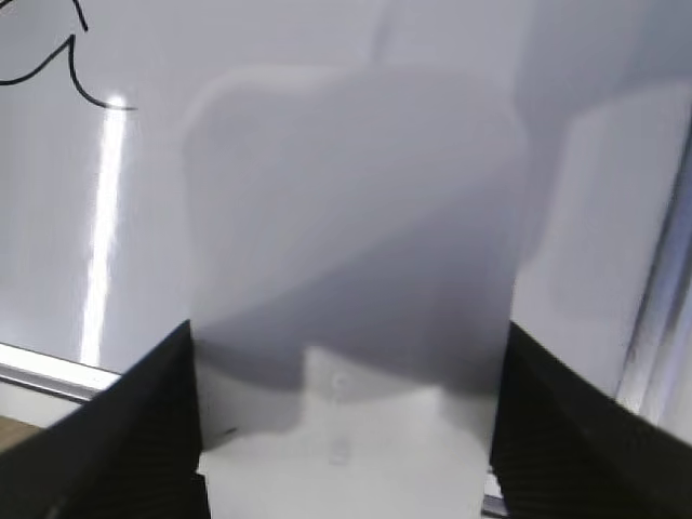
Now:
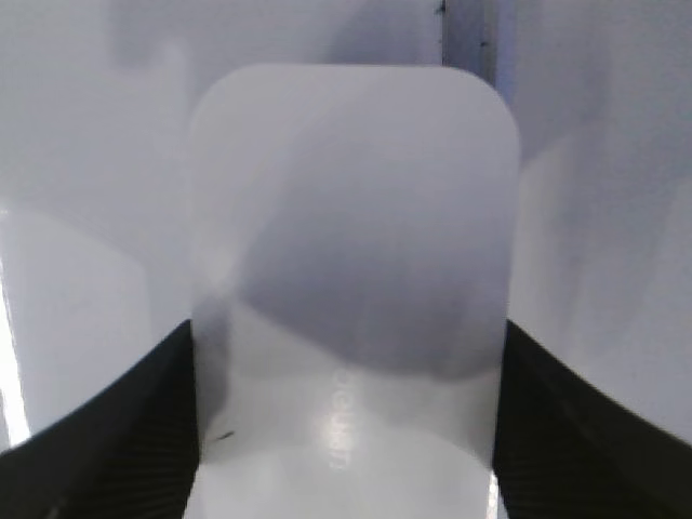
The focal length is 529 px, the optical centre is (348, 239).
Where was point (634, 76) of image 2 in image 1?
out of view
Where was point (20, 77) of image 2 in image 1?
out of view
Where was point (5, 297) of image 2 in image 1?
out of view
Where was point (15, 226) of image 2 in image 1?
out of view
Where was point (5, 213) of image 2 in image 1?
out of view
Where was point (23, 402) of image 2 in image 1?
out of view
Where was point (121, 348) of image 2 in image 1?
out of view
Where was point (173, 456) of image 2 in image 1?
on the gripper
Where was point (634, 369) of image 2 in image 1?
out of view
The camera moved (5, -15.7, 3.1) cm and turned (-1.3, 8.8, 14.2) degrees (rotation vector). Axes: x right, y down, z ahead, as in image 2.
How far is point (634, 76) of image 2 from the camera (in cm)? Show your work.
In image 1: out of view, so can't triangulate
Depth by eye ~ 15.0 cm
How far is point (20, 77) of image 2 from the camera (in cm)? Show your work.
In image 1: out of view, so can't triangulate
Depth by eye ~ 14.7 cm
